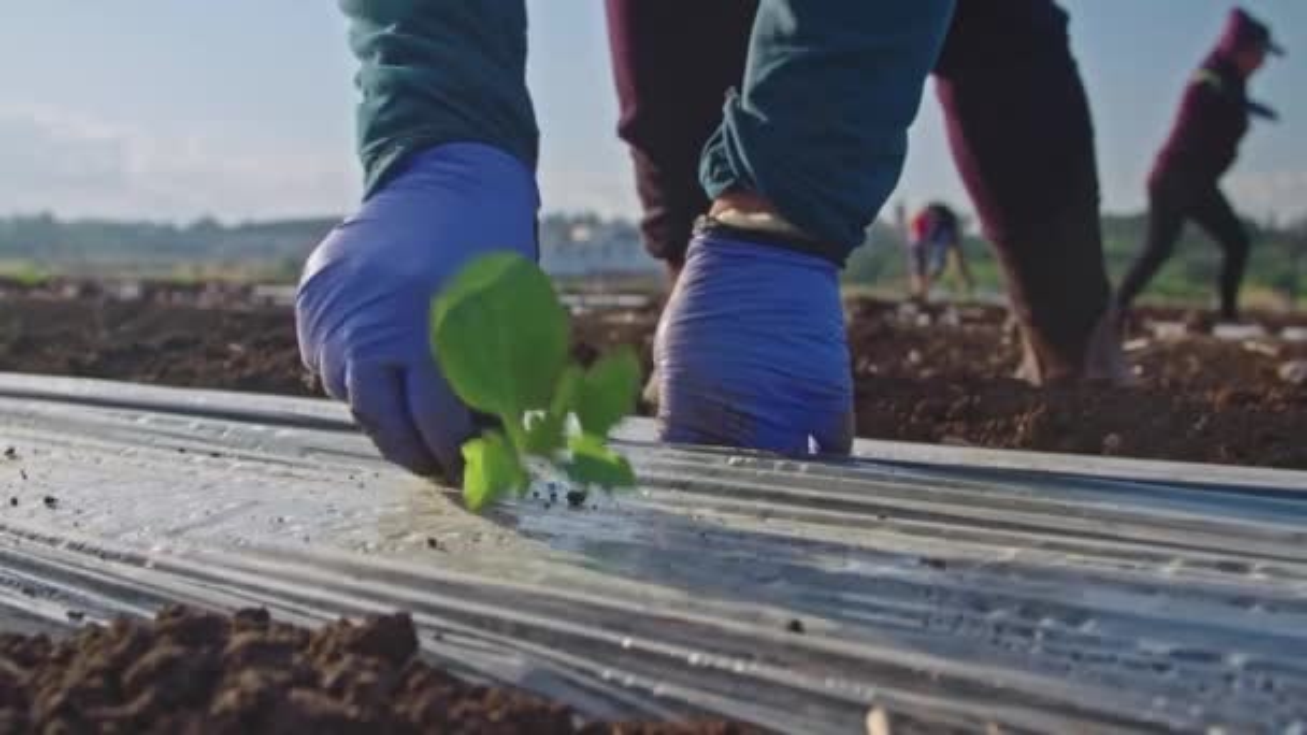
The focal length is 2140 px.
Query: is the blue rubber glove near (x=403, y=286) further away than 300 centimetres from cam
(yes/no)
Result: no
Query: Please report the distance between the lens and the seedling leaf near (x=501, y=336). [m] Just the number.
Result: 0.962
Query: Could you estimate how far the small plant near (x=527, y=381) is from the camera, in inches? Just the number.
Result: 38.5
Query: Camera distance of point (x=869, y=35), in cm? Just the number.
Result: 122.9
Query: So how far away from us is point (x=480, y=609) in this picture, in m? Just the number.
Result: 0.934
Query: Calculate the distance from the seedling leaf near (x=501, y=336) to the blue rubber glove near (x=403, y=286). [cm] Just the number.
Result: 15.4
